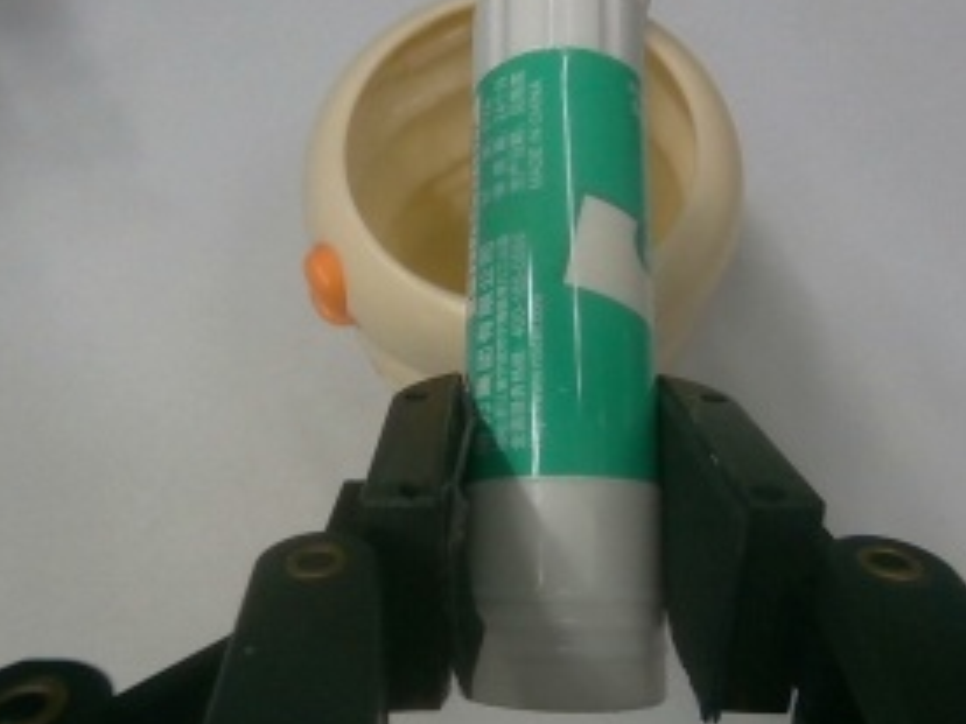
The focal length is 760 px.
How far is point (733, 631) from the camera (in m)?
0.072
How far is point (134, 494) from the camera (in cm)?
25.2
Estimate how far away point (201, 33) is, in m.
0.302
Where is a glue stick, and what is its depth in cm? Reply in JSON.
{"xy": [561, 470], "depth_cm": 8.8}
